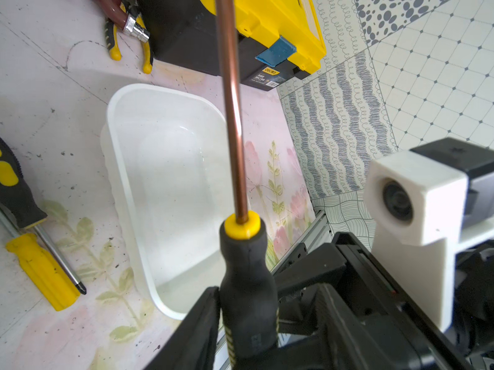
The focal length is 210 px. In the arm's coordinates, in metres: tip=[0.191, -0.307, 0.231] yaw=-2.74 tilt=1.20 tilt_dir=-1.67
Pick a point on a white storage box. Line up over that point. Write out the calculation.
White storage box: pixel (168, 179)
Where the gripper would land: (268, 297)
Error right in the image ≈ 0.030 m (measured parallel to the ground, though from here the point appears left of the landing spot)
Error up in the image ≈ 0.140 m
Image right, in the arm's axes = (cos(yaw), sin(yaw)) = (cos(-2.74), sin(-2.74)) = (-0.920, -0.391)
Image up, in the arm's axes = (-sin(yaw), cos(yaw)) = (0.391, -0.920)
Move = error right × image right + error up × image up = 0.030 × (-0.920, -0.391) + 0.140 × (0.391, -0.920) = (0.027, -0.141) m
New position = tip + move = (0.191, -0.307) + (0.027, -0.141) = (0.218, -0.448) m
Length of the move = √(0.027² + (-0.141)²) = 0.144 m
Already lined up (within 0.02 m)? 0.144 ≥ 0.02, so no
